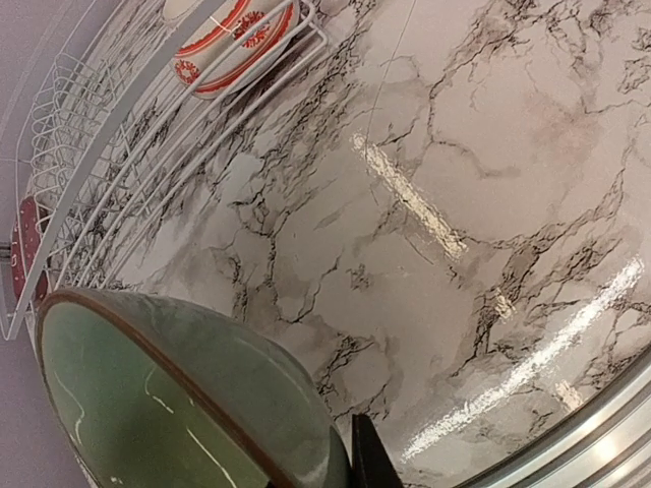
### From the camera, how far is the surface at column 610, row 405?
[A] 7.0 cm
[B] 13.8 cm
[B]

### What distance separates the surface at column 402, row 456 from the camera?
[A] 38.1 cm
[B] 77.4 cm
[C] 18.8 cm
[C]

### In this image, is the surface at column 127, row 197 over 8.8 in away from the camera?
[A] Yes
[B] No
[A]

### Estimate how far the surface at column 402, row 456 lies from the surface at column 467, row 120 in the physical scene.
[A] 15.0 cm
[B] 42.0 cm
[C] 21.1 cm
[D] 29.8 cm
[C]

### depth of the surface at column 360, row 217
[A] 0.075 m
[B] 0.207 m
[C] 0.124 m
[B]

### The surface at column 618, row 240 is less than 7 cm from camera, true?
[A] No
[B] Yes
[A]

